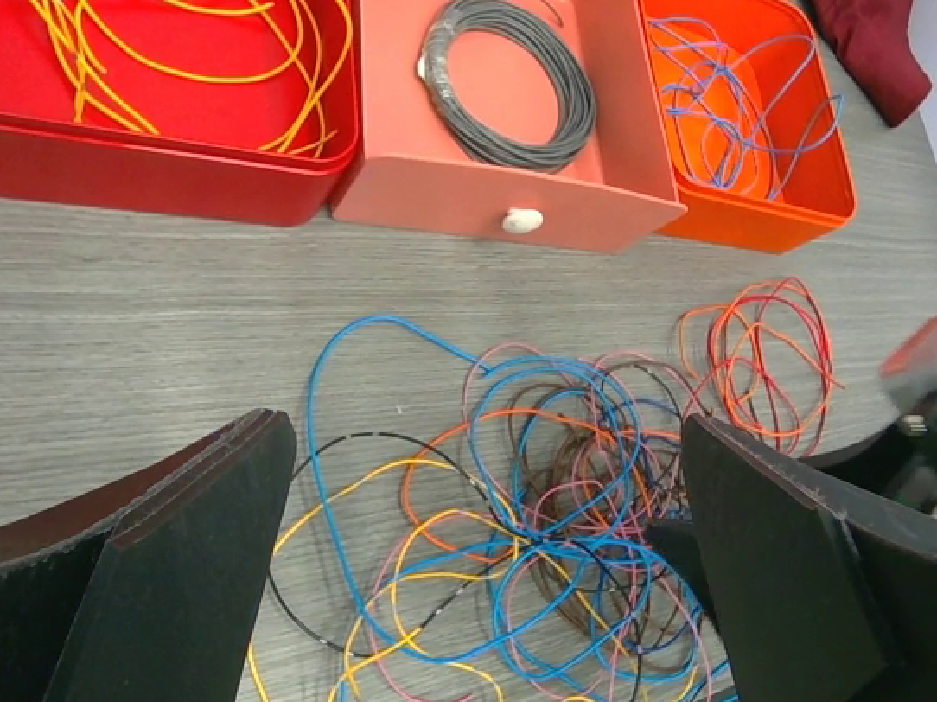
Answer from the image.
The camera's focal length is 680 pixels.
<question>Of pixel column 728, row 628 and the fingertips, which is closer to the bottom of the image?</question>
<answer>pixel column 728, row 628</answer>
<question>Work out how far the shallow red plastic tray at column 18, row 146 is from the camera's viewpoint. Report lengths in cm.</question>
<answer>24cm</answer>
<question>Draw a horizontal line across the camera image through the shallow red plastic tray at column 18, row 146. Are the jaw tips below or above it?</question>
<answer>below</answer>
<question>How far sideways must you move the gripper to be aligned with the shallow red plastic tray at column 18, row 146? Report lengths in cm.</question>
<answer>17cm to the left</answer>
